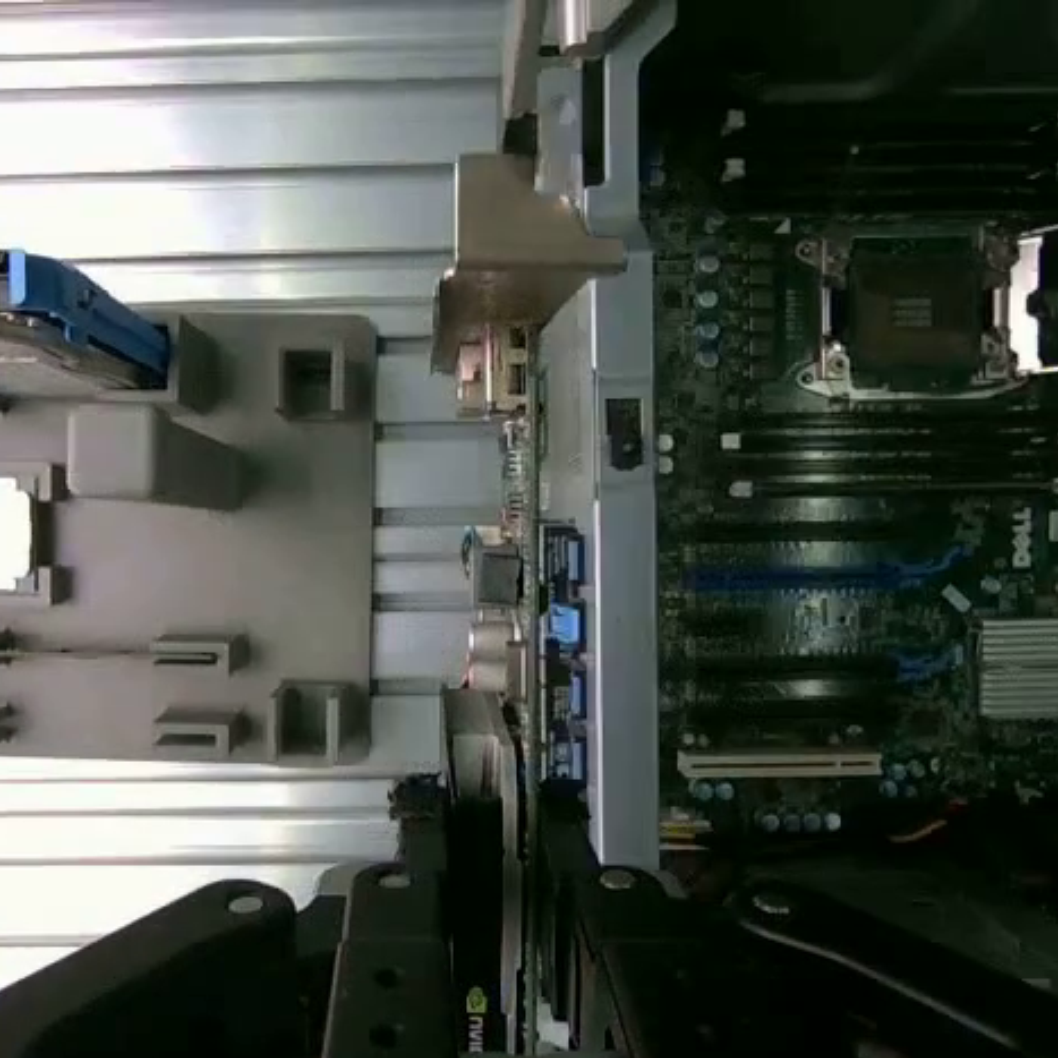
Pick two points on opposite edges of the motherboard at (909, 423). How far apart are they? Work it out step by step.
Real size: about 30.4 cm
Opposite edges: (903, 117), (918, 828)
Apparent size = sqrt((918 - 903)^2 + (828 - 117)^2) = 711 px
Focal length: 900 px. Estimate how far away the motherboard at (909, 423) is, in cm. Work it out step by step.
Distance from the camera = focal length * real size / apparent size = 900 * 30.4 / 711 = 38.5 cm
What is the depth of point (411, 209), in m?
0.405
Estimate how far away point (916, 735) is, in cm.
38.8
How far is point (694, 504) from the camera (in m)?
0.387
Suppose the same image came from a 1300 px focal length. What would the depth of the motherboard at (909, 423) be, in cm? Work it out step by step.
Distance from the camera = focal length * real size / apparent size = 1300 * 30.4 / 711 = 55.6 cm
